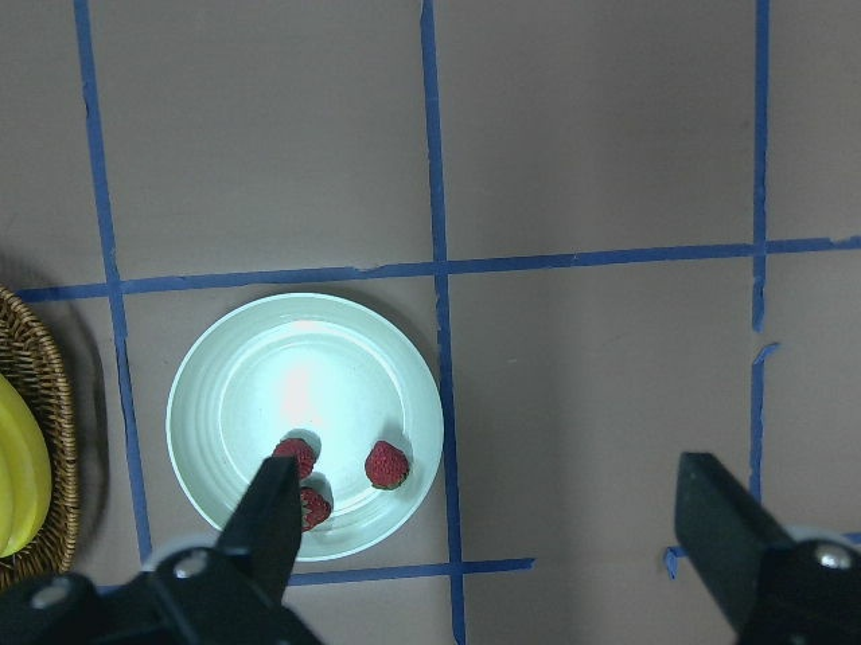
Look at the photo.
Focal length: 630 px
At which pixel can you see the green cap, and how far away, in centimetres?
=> Not in the image.
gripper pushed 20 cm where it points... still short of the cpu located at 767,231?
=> Cpu not visible.
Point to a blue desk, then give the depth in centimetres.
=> Not found.
